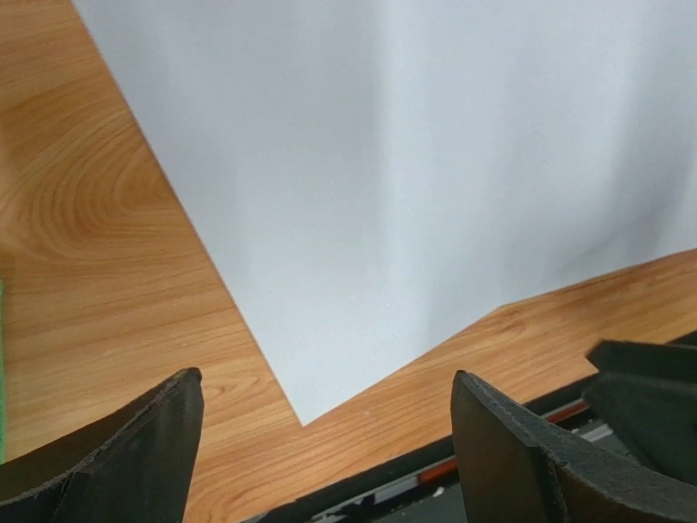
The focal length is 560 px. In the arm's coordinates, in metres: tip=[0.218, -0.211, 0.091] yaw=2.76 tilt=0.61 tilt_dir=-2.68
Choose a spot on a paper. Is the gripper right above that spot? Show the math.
Paper: pixel (434, 156)
Where the gripper would land: (236, 280)
Gap right in the image: about 0.086 m
Gap up in the image: about 0.042 m
Image right, in the arm's axes = (cos(yaw), sin(yaw)) = (cos(2.76), sin(2.76)) = (-0.928, 0.372)
Image up, in the arm's axes = (-sin(yaw), cos(yaw)) = (-0.372, -0.928)
Move = gap right * image right + gap up * image up = 0.086 * (-0.928, 0.372) + 0.042 * (-0.372, -0.928) = (-0.095, -0.007) m
Goal = tip + move = (0.218, -0.211) + (-0.095, -0.007) = (0.123, -0.218) m
Length of the move = sqrt((-0.095)^2 + (-0.007)^2) = 0.095 m
Lined up (within 0.02 m)? 0.095 >= 0.02, so no
